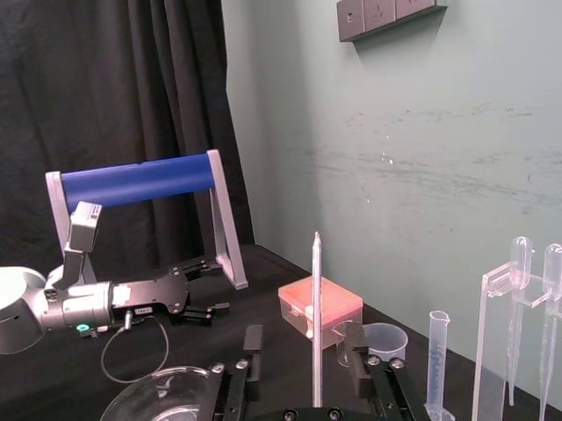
From where the camera sits, does the spot at pixel 97,367 lie nearer than the black curtain located at 133,88? -> Yes
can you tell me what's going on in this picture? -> a robot gripper is over a dark table with lab-style items like a glass bowl, a plastic cup, a graduated cylinder and droppers in a clear stand, with another robot arm and a blue roll on a stand to the left.
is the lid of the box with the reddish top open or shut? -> it's shut
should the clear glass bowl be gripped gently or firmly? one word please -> gently
